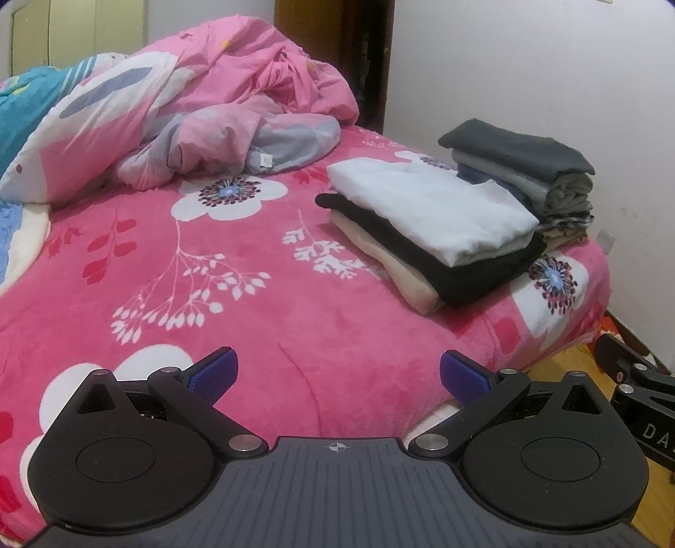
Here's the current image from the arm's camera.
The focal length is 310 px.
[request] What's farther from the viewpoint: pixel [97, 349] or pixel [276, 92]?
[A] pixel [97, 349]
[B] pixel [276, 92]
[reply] B
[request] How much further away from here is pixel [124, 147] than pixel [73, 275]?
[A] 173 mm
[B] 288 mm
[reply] A
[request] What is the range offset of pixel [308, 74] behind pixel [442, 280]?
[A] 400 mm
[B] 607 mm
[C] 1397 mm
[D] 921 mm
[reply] B
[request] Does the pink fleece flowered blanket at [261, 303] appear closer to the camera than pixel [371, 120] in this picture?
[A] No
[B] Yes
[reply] B
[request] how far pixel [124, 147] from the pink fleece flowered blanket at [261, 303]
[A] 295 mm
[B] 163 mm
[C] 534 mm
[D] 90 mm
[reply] C
